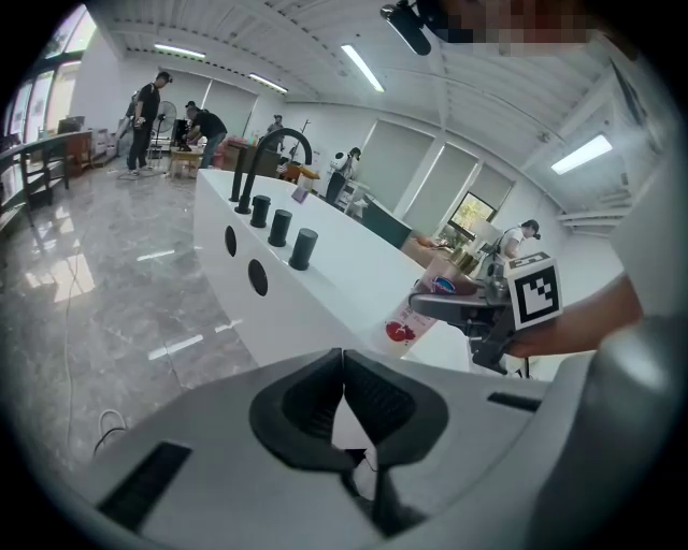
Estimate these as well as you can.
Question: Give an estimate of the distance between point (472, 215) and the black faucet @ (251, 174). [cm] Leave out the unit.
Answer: 409.1

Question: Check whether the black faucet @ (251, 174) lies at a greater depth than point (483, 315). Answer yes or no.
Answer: yes

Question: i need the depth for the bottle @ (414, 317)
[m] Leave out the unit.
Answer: 0.227

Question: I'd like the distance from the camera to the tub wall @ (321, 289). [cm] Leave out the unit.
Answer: 33.9

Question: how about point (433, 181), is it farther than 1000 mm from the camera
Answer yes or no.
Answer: yes

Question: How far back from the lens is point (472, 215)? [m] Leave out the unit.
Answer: 2.902

